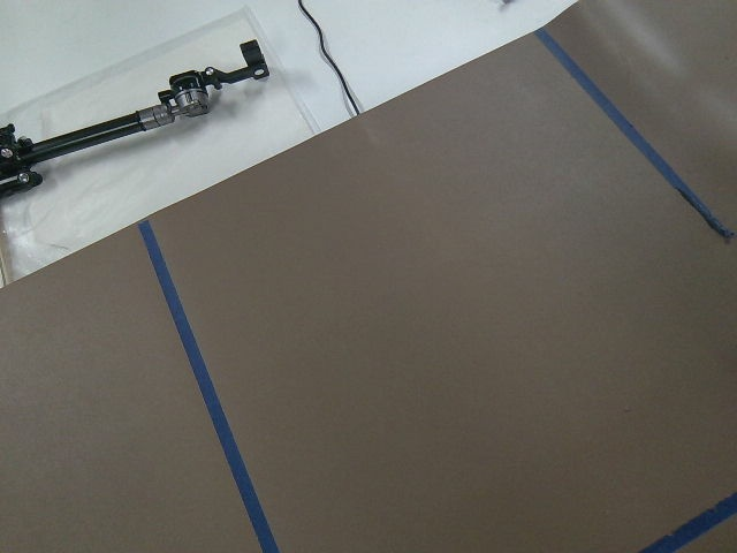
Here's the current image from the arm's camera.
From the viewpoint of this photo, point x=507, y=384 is 38.7 centimeters away.
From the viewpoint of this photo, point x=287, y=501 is 37.0 centimeters away.
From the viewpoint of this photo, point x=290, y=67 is 64.4 centimeters away.
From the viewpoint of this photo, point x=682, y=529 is 34.3 centimeters away.
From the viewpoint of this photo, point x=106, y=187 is 59.9 centimeters away.
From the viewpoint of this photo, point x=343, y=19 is 66.7 centimeters away.
